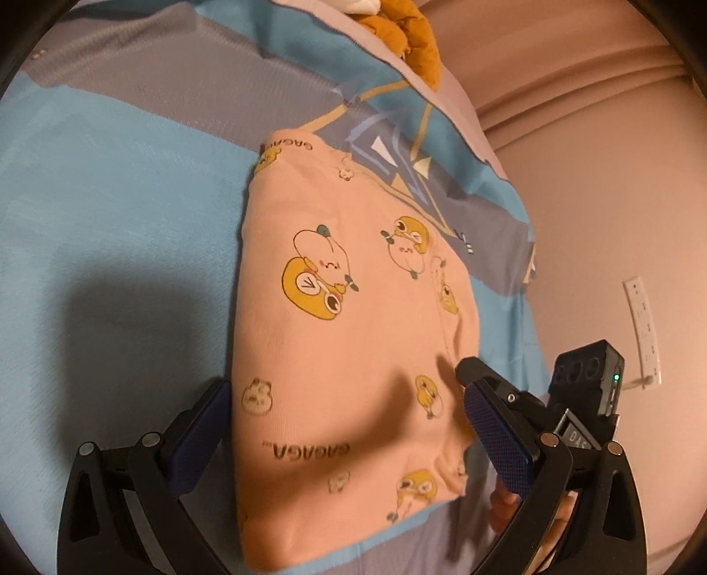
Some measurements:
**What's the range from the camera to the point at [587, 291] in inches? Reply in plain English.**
The distance between the lens and the point at [587, 291] is 31.0 inches.

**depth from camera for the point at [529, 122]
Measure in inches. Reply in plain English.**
As far as I can tell, the point at [529, 122] is 35.6 inches from the camera.

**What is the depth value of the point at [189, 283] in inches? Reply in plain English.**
Measured from the camera, the point at [189, 283] is 4.1 inches away.

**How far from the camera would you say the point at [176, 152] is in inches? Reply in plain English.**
The estimated depth of the point at [176, 152] from the camera is 4.3 inches.

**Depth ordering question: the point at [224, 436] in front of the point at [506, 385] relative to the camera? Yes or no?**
Yes.

